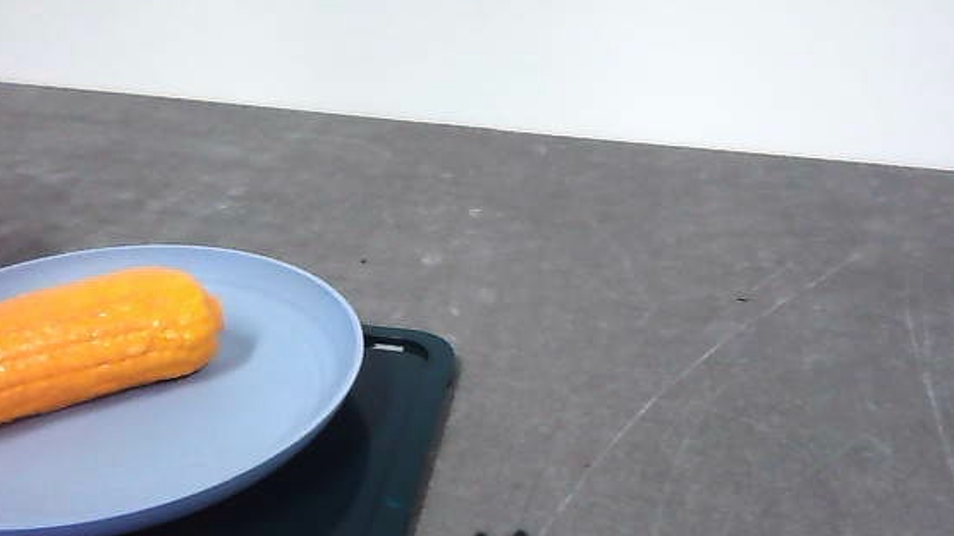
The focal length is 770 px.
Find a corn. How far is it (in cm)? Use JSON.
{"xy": [38, 353], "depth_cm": 29.5}
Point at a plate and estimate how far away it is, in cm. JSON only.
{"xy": [136, 457], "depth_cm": 29.9}
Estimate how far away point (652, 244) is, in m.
0.518
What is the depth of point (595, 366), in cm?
38.9
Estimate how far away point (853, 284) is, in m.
0.485
